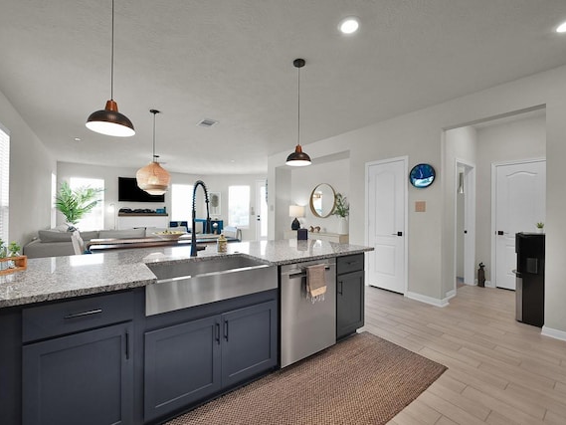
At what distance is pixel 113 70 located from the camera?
106 inches

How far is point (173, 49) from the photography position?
7.78 feet

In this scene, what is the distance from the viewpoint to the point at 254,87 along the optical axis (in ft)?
10.2

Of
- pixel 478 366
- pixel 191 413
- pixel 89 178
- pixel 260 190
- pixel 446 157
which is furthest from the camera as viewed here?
pixel 260 190

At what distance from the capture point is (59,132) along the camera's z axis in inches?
193

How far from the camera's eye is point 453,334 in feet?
9.15

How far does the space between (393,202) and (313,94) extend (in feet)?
6.67

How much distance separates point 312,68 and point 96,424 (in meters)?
3.08

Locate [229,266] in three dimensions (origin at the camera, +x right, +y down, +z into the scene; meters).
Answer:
(-0.49, 0.49, 2.47)

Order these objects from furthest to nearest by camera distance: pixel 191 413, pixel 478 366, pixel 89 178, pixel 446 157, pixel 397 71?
1. pixel 89 178
2. pixel 446 157
3. pixel 397 71
4. pixel 478 366
5. pixel 191 413

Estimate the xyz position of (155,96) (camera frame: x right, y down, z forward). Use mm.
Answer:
(-1558, -1424, 3317)

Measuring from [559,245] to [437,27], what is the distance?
2.44 m

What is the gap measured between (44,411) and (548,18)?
3.94m

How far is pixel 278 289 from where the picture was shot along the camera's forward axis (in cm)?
213

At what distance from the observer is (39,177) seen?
5.34 m

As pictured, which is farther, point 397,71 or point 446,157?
point 446,157

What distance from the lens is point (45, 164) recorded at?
5.93m

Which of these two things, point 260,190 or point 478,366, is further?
point 260,190

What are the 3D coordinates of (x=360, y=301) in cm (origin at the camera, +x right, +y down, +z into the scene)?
(80, 91, 278)

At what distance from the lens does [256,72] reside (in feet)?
9.07

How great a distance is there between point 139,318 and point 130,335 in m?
0.09

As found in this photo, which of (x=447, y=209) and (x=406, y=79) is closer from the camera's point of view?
(x=406, y=79)

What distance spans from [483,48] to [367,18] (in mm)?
1192
